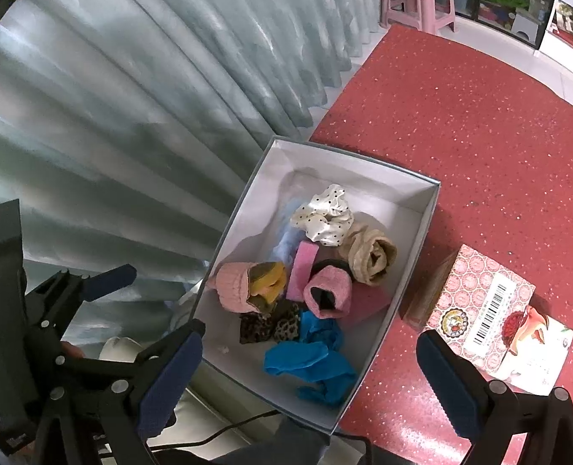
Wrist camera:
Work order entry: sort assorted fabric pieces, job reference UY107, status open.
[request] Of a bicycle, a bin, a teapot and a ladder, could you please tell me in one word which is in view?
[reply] Bin
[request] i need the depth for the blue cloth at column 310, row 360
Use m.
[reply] 0.244
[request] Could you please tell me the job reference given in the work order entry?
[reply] The job reference is UY107.
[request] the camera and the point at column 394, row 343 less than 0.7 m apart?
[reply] Yes
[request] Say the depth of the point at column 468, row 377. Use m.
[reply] 0.059
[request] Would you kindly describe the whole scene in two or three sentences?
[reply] An open pale bin containing bundled fabrics in blue, pink, brown and patterned colours sits in the middle of the view, with black gripper parts at the edges. To its right is a red speckled surface with a patterned box on it, and to its left hangs a grey, pleated curtain-like material. Part of a pink stool-like object can be seen near the top.
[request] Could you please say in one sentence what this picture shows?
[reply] A robot gripper is positioned near an open pale bin holding several bundled cloths in various colours.
